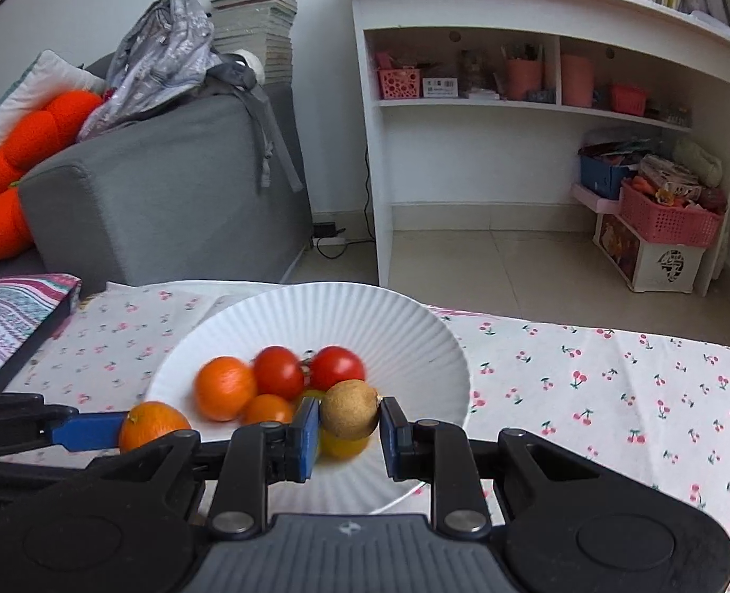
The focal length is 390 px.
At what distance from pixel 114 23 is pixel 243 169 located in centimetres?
91.8

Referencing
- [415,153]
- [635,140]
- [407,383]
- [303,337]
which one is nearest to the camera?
[407,383]

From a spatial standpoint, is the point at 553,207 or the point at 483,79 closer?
the point at 483,79

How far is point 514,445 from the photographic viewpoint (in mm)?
84

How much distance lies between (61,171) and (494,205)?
118.5 centimetres

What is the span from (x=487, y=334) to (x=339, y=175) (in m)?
0.982

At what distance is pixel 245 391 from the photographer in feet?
0.749

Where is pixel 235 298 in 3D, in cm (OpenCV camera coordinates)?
(-13.3, 0.1, 39.1)

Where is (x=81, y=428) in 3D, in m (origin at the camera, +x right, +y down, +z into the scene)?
(-0.130, 0.059, 0.139)

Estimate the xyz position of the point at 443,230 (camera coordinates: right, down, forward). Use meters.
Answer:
(0.262, -0.218, 1.279)

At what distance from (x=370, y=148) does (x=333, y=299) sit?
21.85 inches

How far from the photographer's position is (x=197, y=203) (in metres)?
0.590

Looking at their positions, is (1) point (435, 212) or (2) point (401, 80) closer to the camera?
(2) point (401, 80)

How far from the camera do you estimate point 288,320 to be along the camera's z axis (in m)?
0.311

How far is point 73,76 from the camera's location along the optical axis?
587 millimetres

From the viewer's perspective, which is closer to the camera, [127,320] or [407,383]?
[407,383]

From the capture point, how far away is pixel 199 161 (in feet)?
1.921

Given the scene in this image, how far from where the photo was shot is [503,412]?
253mm

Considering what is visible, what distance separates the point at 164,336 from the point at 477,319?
298 millimetres

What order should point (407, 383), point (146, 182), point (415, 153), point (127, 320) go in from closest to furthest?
1. point (407, 383)
2. point (127, 320)
3. point (146, 182)
4. point (415, 153)

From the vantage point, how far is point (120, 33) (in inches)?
35.62

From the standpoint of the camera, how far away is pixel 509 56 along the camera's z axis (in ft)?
2.960

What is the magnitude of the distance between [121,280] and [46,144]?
1.459 ft
